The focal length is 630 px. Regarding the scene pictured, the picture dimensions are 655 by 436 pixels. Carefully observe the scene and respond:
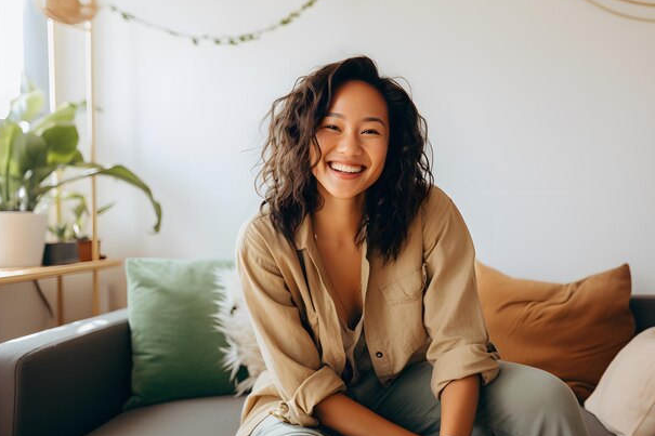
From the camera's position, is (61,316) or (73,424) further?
(61,316)

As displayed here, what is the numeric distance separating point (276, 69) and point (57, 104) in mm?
746

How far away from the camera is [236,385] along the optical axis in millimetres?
1665

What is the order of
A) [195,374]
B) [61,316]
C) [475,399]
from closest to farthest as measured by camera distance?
[475,399] < [195,374] < [61,316]

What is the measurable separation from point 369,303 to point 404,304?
0.07m

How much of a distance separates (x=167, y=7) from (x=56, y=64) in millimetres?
426

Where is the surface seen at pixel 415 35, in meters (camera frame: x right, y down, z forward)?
(0.28, -0.58, 2.00)

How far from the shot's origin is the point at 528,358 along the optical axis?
167cm

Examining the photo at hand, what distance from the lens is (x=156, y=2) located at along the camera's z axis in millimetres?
2123

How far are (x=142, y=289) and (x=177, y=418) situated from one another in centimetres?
38

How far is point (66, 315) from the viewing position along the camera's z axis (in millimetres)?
2114

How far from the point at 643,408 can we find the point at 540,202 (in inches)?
28.6

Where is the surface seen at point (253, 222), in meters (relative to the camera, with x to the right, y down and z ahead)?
(-0.15, 0.01, 1.26)

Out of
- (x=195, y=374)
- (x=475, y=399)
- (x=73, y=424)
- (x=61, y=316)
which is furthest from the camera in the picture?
(x=61, y=316)

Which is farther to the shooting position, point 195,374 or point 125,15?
point 125,15

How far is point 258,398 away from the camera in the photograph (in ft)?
4.22

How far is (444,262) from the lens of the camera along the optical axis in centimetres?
124

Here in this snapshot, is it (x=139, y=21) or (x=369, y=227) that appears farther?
(x=139, y=21)

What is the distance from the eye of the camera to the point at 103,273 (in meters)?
2.19

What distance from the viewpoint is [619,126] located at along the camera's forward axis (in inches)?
74.9

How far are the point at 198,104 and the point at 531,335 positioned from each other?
4.14 ft

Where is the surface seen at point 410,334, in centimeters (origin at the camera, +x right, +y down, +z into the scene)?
(17, 23, 127)

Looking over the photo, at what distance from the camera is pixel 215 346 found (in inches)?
66.1
